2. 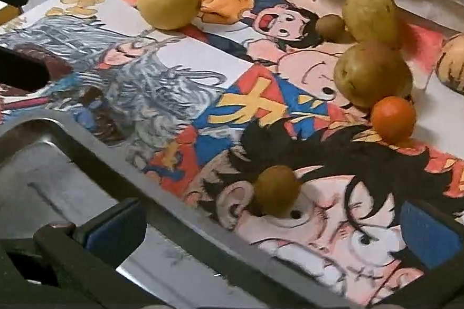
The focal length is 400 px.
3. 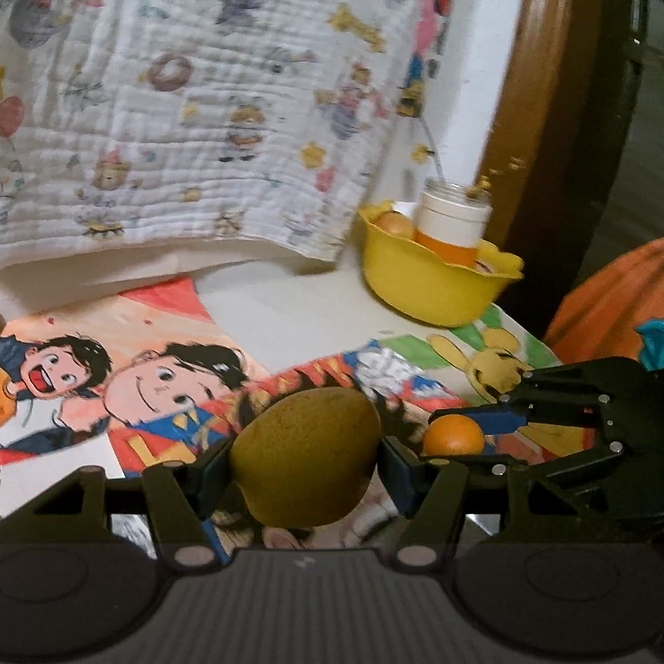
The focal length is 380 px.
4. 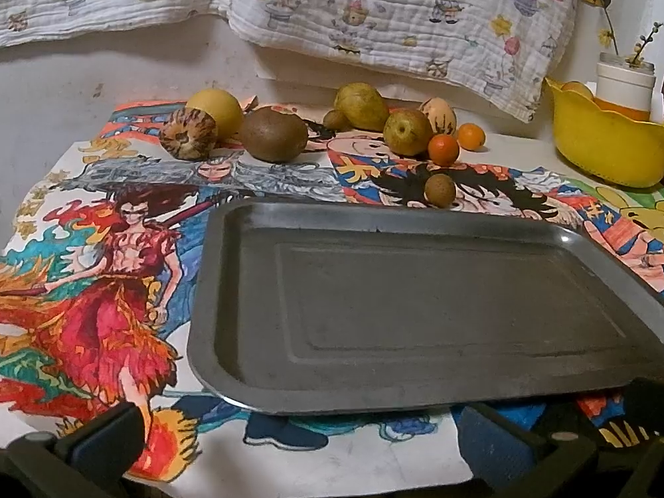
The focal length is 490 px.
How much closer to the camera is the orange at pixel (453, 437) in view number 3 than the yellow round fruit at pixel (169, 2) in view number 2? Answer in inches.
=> 6.4 in
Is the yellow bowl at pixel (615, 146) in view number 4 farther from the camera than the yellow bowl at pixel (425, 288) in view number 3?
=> yes
